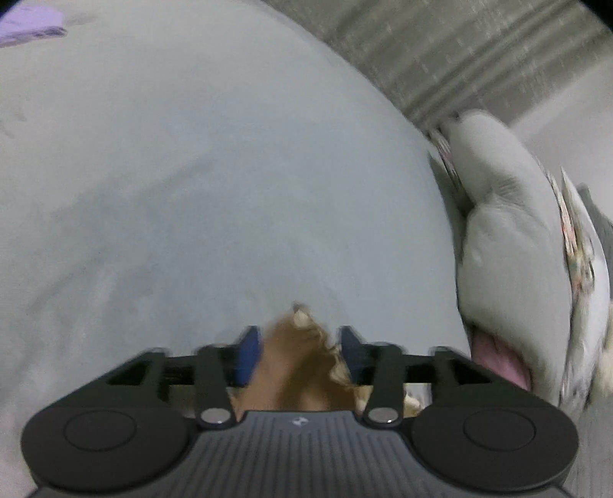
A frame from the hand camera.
Which is nearest the camera out of the point at [472, 84] and the point at [132, 172]?
=> point at [132, 172]
What is the true 3D distance from the point at [444, 78] to the plain grey sheet located at [190, 171] (cm)? Roughly is fine. Just the number.
=> 213
Between the plain grey sheet located at [190, 171] and the point at [387, 312], what's closest to the camera?
=> plain grey sheet located at [190, 171]
The point at [444, 78] is how far from the camera (cm)? Roughly is fine. Just the number.
=> 153
Order the point at [444, 278] and the point at [368, 115] by distance to the camera: which is closest?
=> point at [444, 278]
What's the camera depth reading for the point at [416, 235] (cm)? Roughly is fine. Just the number.
=> 45
Now find how far the point at [387, 312] is from the point at [132, 172]. Answer in cm. Roughly is fine. Just the number.
=> 28
